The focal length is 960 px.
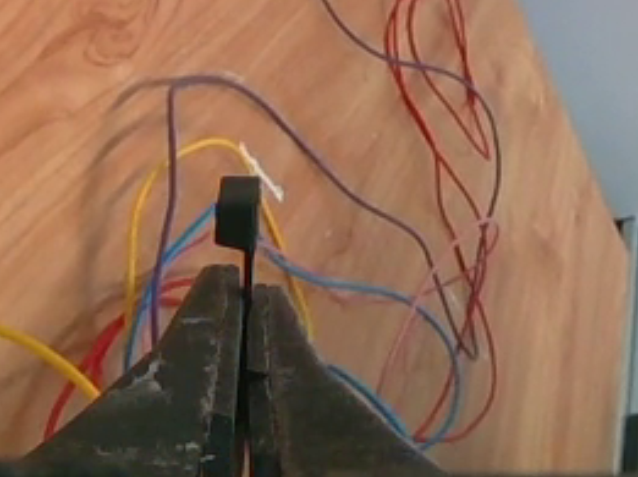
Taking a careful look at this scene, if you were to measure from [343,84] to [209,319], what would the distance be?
0.888ft

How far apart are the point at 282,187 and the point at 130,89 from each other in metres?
0.074

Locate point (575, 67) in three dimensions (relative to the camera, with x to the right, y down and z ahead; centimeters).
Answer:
(19.2, -12.9, 72.6)

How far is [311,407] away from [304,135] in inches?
10.03

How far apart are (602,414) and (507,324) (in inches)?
5.16

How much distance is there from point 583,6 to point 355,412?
0.661 meters

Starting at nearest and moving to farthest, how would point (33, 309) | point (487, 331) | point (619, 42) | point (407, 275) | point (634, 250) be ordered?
point (33, 309), point (407, 275), point (487, 331), point (619, 42), point (634, 250)

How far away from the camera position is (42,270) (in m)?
0.218

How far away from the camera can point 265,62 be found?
0.333 meters

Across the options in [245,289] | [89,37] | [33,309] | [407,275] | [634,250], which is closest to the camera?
[245,289]

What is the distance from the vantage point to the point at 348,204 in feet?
1.178

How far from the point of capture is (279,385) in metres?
0.100

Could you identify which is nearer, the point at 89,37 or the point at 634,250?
the point at 89,37

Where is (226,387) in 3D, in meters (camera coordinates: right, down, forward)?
(-0.010, 0.015, 0.100)

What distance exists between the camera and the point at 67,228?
22.9 cm

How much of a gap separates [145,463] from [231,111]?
23.5cm

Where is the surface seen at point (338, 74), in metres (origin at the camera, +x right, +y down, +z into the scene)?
(0.007, -0.066, 0.380)

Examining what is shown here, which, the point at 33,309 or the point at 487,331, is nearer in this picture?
the point at 33,309

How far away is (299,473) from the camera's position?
7.8cm

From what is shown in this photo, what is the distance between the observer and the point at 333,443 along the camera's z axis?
85mm

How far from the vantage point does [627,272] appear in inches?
28.36

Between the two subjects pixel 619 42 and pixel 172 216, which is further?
pixel 619 42

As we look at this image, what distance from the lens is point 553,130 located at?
0.639 meters
